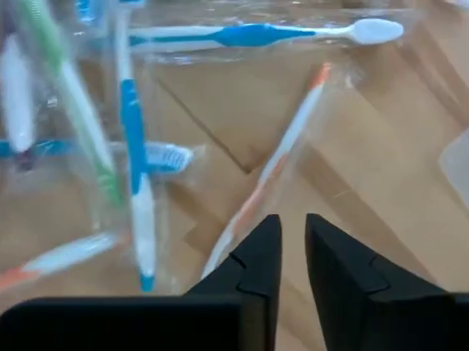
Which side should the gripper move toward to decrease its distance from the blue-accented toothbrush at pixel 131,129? left
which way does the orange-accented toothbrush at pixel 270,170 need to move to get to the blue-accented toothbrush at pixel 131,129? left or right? left
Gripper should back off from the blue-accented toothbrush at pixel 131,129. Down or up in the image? down
